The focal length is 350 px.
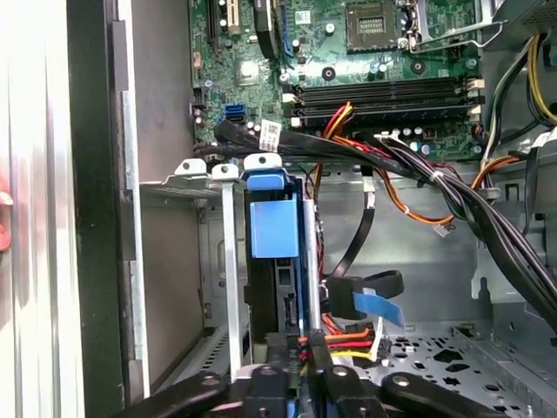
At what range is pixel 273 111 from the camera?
297mm

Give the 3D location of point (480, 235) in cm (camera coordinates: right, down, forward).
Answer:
(12.6, 1.4, 21.2)

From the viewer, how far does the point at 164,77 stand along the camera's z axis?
244mm

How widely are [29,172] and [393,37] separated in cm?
36.3

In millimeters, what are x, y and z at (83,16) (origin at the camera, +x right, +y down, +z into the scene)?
(-84, -85, 148)

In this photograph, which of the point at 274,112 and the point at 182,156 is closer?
the point at 182,156

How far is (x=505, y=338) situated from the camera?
27.0 centimetres

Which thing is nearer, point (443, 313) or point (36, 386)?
point (443, 313)

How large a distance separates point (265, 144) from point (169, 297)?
12.2cm

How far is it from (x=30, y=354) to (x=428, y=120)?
1.419 feet

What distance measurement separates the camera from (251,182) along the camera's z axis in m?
0.155

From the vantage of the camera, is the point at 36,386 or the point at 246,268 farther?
the point at 36,386

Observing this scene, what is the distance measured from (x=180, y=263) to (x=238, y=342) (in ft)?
0.379

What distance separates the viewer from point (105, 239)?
14.8 centimetres

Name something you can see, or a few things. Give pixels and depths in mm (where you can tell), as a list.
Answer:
- wires (348, 336)
- disk (274, 228): 159 mm

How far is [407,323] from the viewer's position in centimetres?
30.5

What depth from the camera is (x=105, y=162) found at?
0.147 meters

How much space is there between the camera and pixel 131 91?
0.154 metres
